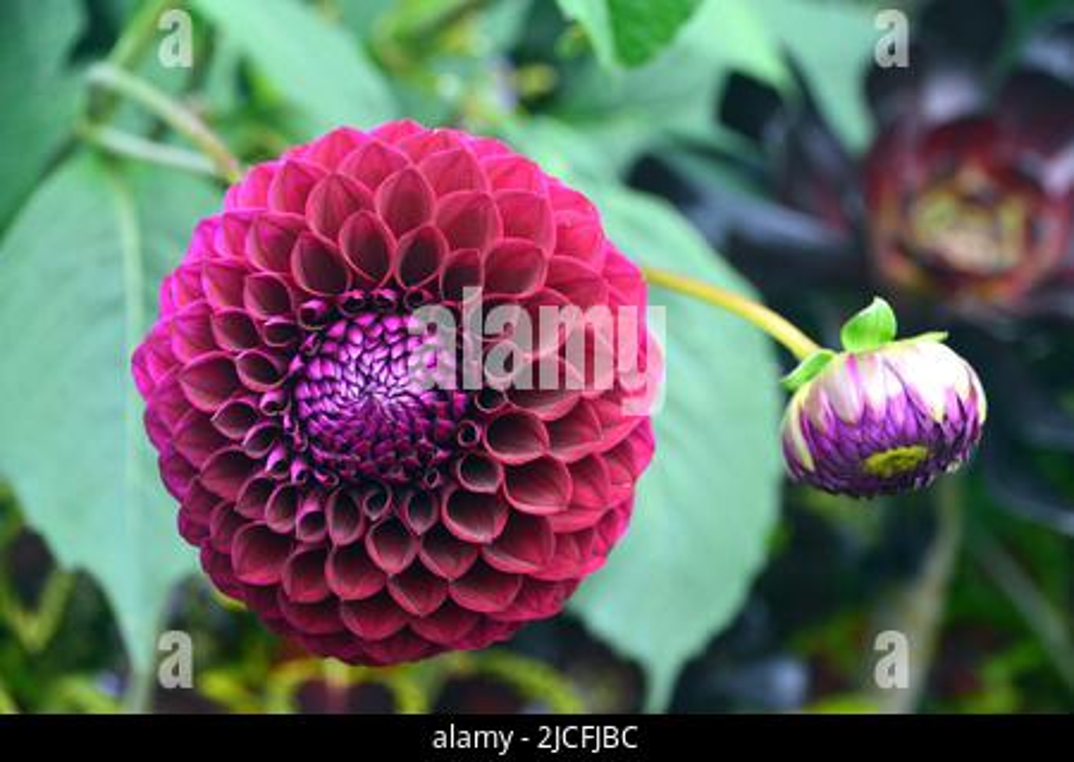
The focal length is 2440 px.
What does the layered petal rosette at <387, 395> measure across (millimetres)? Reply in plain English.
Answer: My estimate is 92mm.
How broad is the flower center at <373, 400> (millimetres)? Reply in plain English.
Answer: Best guess: 33mm.
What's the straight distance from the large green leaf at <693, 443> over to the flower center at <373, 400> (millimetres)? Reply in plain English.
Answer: Roughly 156mm in a straight line.
